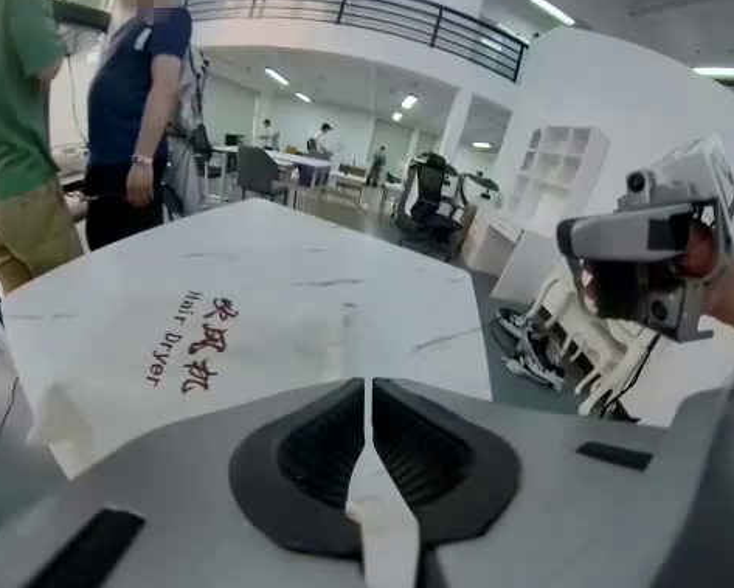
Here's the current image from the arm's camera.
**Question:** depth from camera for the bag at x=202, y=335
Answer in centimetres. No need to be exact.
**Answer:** 26 centimetres

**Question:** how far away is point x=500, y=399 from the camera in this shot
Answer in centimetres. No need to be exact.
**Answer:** 122 centimetres

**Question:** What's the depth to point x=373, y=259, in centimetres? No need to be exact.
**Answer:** 54 centimetres

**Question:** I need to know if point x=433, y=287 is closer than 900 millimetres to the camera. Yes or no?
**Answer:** Yes

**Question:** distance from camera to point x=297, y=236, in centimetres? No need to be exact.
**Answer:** 54 centimetres

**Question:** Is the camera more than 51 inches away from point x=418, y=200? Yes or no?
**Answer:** Yes

